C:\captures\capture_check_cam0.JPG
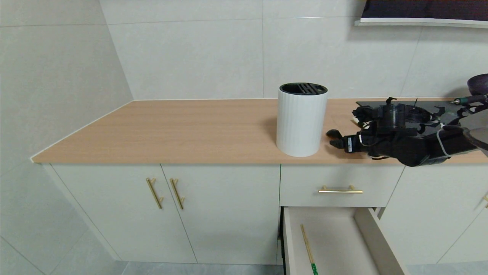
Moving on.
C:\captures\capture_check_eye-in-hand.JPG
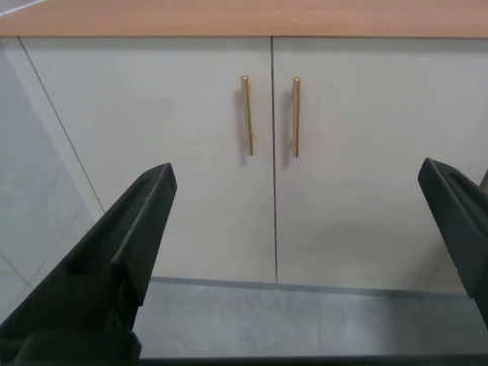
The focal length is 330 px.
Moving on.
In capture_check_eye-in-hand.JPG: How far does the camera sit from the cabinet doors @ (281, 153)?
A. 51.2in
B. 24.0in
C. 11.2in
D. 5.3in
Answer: B. 24.0in
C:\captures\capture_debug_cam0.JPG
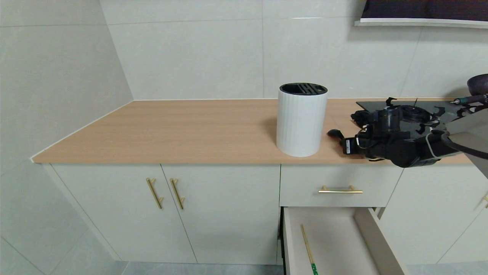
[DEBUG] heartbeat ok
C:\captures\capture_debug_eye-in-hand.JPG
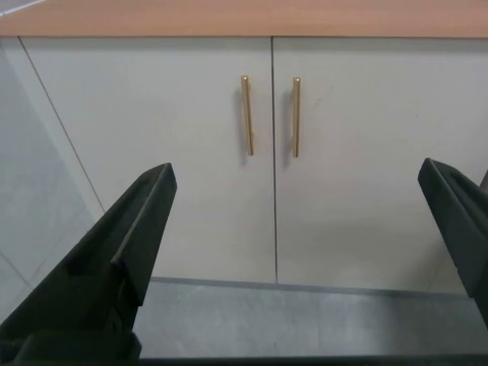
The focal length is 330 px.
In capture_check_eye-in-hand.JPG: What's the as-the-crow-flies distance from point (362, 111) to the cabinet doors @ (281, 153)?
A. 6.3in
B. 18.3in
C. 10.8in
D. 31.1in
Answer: A. 6.3in
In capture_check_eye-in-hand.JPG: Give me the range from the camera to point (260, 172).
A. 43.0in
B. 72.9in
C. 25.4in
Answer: C. 25.4in
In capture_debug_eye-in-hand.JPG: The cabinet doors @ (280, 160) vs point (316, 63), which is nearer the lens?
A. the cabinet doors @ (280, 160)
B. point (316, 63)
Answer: B. point (316, 63)
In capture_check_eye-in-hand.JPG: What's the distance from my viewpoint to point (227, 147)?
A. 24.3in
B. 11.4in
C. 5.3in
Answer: A. 24.3in
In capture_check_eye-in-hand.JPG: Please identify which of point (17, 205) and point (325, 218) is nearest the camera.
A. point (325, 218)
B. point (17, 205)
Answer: B. point (17, 205)
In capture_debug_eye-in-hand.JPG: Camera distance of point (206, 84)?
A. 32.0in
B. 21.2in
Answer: B. 21.2in
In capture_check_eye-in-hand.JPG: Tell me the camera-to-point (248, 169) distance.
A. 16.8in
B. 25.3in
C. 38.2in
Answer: B. 25.3in
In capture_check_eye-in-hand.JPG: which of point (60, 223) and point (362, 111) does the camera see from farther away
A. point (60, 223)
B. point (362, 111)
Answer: A. point (60, 223)
